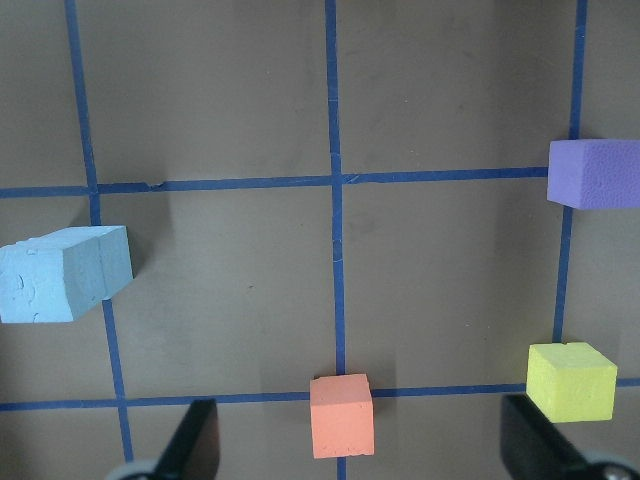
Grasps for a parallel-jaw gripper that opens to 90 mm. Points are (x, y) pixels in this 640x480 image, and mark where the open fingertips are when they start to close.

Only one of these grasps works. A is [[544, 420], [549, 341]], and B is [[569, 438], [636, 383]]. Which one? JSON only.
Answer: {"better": "A", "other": "slips"}

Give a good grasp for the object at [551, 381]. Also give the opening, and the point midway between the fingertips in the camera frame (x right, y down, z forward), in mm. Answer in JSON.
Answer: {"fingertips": [[536, 404], [603, 346]], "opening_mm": 89, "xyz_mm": [253, 139, 475]}

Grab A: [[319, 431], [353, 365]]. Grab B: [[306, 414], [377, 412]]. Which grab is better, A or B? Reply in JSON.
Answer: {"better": "B", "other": "finger_hits_object"}

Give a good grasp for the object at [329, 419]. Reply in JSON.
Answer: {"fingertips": [[302, 415], [380, 410]]}

